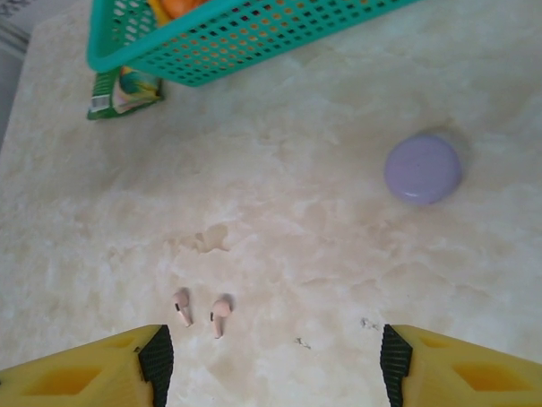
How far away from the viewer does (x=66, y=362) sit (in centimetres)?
7.1

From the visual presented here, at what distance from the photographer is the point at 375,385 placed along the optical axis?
0.233 m

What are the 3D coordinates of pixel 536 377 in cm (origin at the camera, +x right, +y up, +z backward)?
(4.8, -3.2, -6.2)

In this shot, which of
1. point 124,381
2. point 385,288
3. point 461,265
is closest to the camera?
point 124,381

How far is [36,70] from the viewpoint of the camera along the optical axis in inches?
25.34

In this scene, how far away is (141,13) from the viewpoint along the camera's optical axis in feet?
1.234

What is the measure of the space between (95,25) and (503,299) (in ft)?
1.329

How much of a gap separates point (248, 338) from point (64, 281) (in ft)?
0.933

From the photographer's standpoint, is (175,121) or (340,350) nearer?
(340,350)

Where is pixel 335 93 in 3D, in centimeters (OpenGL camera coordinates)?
(5.6, 9.5, -30.7)

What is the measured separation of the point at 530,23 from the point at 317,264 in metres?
0.226

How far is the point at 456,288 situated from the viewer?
0.224 meters

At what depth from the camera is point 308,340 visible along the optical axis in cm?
26.5

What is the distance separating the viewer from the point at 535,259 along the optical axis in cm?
20.7

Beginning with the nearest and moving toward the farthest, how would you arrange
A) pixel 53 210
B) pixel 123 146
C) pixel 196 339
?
pixel 196 339 → pixel 123 146 → pixel 53 210

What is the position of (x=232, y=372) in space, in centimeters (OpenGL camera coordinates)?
(-3.2, -14.1, -29.0)

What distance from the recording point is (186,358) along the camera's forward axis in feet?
1.039

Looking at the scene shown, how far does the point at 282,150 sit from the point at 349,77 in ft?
0.278

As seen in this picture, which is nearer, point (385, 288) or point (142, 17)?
point (385, 288)

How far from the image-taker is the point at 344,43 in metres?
0.315

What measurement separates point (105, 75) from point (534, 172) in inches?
18.77

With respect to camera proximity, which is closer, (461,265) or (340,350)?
(461,265)

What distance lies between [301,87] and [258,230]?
13.8 cm
